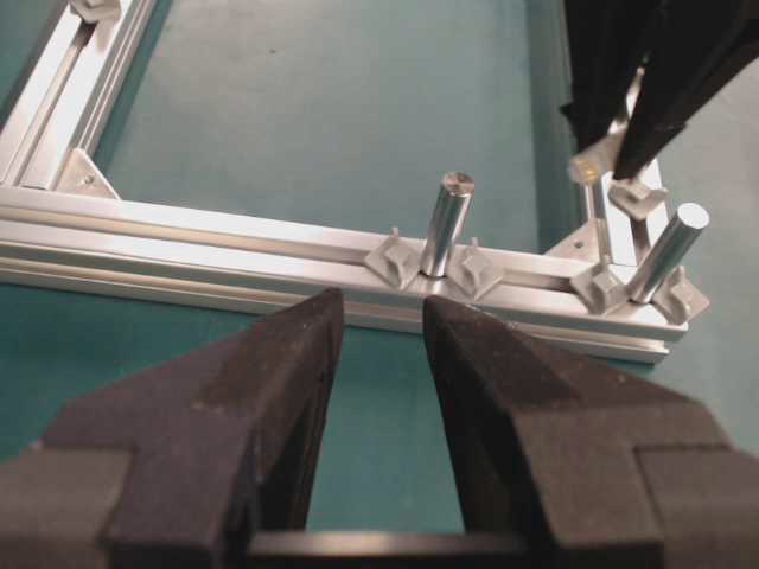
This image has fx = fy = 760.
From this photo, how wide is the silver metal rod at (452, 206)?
1.2 centimetres.
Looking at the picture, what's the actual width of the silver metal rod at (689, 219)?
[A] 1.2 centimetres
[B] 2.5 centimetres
A
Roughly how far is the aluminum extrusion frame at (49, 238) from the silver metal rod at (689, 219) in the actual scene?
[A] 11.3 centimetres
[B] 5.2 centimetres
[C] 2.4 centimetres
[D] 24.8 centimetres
D
